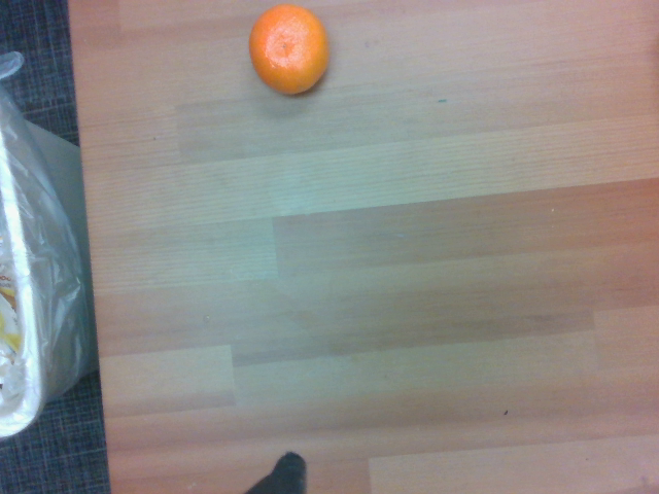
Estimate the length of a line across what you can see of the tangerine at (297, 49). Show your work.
Actual size: about 5.2 cm
Edge pixels: (249, 49), (327, 49)
Apparent size = 327 - 249 = 78 px
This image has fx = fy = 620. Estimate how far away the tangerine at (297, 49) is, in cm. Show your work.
Depth = focal length * actual size / apparent size = 620 * 5.2 / 78 = 41.3 cm
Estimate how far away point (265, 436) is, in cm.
43.1
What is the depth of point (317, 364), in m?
0.432
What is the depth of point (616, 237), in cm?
43.1
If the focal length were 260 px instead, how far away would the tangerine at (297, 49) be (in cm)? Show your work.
Depth = focal length * actual size / apparent size = 260 * 5.2 / 78 = 17.3 cm
